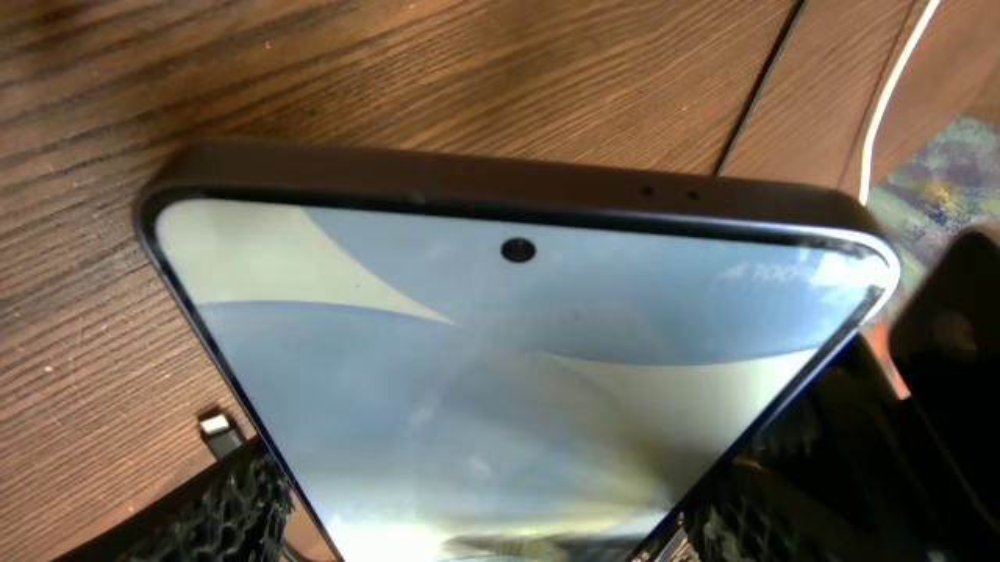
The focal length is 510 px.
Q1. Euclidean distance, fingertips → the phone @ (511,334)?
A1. 1.7 inches

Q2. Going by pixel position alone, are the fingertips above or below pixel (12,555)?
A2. above

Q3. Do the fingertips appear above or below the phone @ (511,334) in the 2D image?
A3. below

